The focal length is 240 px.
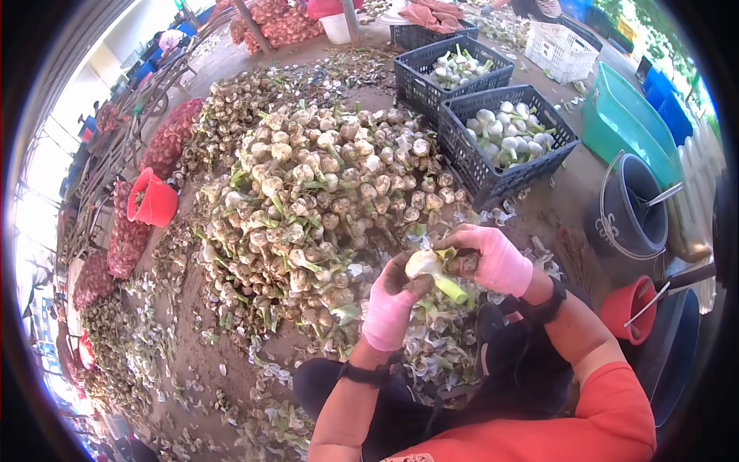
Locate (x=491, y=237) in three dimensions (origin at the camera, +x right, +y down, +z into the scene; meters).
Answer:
(0.146, 0.012, 0.262)

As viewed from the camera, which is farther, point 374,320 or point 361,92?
point 361,92

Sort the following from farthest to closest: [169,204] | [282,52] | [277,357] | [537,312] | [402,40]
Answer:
[282,52]
[402,40]
[169,204]
[277,357]
[537,312]

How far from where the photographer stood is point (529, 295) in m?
0.25

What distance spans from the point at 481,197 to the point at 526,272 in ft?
1.54

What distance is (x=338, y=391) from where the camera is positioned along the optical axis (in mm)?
270

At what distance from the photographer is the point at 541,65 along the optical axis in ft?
2.88

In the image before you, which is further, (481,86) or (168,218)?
(168,218)

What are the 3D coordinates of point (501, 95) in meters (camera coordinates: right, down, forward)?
(0.452, -0.461, 0.635)

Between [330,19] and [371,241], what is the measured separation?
129.6 cm

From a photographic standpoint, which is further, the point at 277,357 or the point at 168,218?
the point at 168,218

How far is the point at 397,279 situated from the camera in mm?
330

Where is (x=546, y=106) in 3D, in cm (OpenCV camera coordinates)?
(62.6, -43.7, 59.2)

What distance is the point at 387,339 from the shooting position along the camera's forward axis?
27.7cm

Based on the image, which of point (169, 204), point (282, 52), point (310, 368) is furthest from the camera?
point (282, 52)

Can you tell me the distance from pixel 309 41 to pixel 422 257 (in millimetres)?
1706

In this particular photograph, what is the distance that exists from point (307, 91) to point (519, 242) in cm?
114.9

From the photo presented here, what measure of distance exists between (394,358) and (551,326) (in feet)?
0.79

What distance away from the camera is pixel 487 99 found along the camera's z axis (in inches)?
25.23

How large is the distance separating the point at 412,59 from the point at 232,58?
1.76 m

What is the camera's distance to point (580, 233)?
0.62m

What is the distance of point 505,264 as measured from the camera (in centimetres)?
25.0

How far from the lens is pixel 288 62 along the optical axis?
1175 millimetres
